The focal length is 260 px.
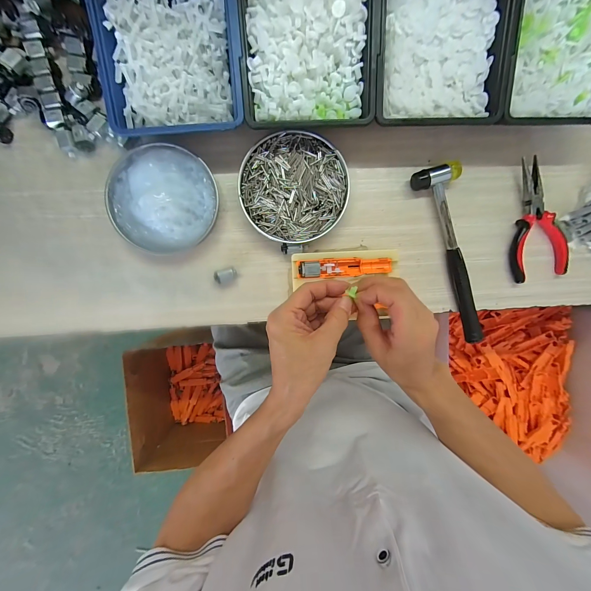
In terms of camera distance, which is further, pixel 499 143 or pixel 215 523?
pixel 499 143

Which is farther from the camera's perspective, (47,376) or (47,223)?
(47,376)

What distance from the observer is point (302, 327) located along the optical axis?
253 mm

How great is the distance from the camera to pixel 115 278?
1.153ft

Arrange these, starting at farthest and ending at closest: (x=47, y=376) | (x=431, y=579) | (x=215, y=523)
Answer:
(x=47, y=376), (x=215, y=523), (x=431, y=579)

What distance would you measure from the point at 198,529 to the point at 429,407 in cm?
26.6

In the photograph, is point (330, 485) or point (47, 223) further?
point (47, 223)

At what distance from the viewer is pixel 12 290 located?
345 millimetres

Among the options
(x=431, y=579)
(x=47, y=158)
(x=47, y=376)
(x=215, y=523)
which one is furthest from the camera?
(x=47, y=376)

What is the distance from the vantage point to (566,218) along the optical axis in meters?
0.357

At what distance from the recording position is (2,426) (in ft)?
3.417

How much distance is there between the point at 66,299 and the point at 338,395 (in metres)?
0.402

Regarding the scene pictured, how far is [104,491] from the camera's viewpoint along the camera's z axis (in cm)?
103.2

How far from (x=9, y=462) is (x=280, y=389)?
153.1 centimetres

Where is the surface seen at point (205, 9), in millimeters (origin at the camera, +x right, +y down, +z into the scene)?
(-98, -309, 285)

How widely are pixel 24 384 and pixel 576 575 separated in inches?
60.94

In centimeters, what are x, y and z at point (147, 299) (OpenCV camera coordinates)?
(-19.8, 0.6, 35.2)

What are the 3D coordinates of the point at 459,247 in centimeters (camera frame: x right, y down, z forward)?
(21.7, -6.4, 35.0)

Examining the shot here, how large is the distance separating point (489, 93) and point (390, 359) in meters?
0.320

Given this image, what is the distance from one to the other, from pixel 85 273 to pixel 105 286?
0.029 m

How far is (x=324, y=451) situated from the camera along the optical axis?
343 millimetres

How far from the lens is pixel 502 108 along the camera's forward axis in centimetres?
29.4

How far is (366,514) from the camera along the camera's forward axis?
9.01 inches
